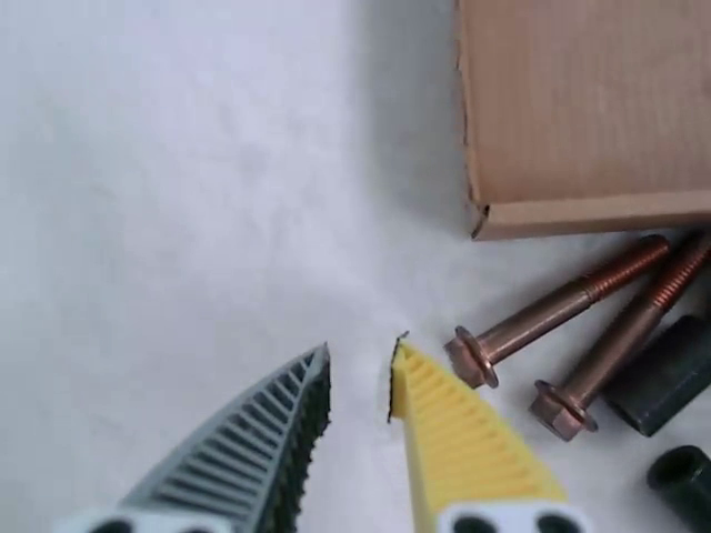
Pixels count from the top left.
Question: pixel (632, 200) further from lens than pixel (27, 284)
Answer: No.

Question: How far does pixel (333, 473) lie from the point of view of this shot in cm?
Answer: 16.3 cm.

Question: How much is the distance from pixel (512, 69) to pixel (359, 159) in cm?
Answer: 5.9 cm.

Question: Report the point-to-point distance between pixel (632, 200) and pixel (310, 99). In cm, please.
Answer: 11.0 cm.

Question: Report the point-to-point distance between pixel (27, 284) and pixel (333, 473). In cm, please.
Answer: 12.7 cm.

Question: Estimate depth: pixel (310, 99). In cm, please.
Answer: 17.8 cm.

